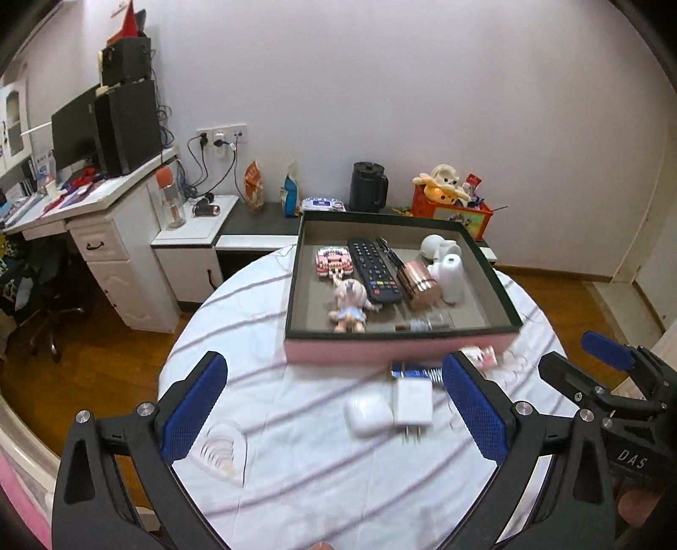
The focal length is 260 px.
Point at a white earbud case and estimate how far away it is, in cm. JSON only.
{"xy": [367, 415], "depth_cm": 22.0}
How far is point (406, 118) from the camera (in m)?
0.930
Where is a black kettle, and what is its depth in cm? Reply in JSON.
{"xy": [367, 186], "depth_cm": 99.9}
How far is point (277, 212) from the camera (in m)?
1.111
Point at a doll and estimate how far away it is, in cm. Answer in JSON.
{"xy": [348, 305], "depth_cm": 30.3}
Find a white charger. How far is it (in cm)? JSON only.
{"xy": [412, 401], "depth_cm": 22.8}
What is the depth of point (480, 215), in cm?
96.9
